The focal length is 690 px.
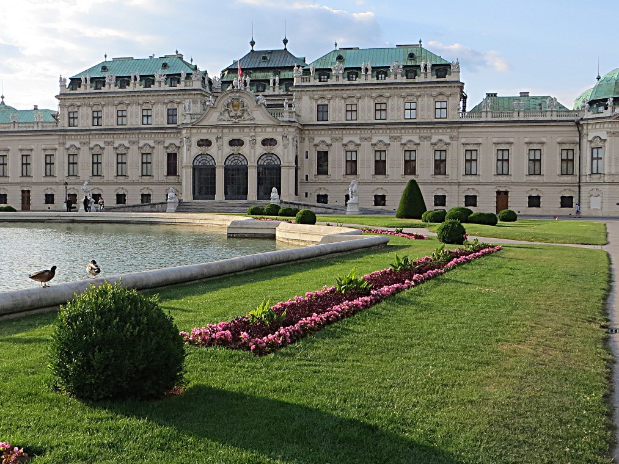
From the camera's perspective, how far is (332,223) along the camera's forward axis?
40278mm

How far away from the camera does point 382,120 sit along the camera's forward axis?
65199 millimetres

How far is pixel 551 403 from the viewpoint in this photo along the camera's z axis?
24.2ft

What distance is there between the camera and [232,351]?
855 centimetres

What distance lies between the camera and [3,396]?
6339 mm

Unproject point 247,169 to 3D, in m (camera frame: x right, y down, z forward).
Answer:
(-5.80, -5.86, 63.85)

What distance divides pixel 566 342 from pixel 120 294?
6.60 m

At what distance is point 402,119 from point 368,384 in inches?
2337

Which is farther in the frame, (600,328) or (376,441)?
(600,328)

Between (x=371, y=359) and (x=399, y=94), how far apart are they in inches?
2300

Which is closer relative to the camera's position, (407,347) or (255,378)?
(255,378)

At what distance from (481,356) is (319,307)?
116 inches

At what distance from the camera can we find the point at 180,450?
5.43m

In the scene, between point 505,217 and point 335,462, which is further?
point 505,217

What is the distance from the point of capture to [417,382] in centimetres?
771

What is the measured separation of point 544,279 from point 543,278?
0.93 ft

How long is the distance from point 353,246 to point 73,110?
5538 cm

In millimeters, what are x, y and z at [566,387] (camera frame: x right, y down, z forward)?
(2770, 1697, 8022)

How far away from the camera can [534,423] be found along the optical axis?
6732mm

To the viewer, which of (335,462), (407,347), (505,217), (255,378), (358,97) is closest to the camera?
(335,462)

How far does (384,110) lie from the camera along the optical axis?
215 feet

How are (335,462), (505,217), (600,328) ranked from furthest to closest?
(505,217) → (600,328) → (335,462)

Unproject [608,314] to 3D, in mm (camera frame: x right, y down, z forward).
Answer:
(5193, 1441, 12972)
